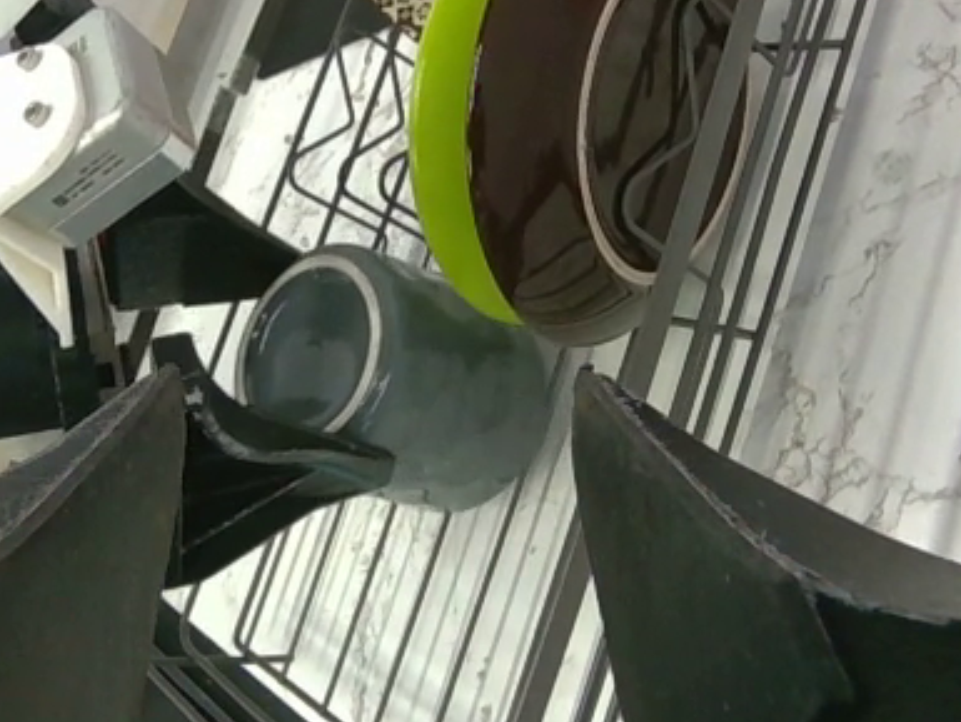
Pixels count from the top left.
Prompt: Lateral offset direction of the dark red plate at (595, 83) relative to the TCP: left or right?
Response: right

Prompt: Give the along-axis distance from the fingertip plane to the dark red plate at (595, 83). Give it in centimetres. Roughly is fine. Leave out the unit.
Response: 14

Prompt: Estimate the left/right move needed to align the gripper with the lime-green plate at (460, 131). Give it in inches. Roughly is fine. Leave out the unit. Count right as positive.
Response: 1

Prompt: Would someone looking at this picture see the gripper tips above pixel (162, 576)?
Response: yes

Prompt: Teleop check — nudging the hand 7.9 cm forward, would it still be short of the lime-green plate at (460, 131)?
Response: yes

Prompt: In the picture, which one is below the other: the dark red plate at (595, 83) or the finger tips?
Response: the finger tips

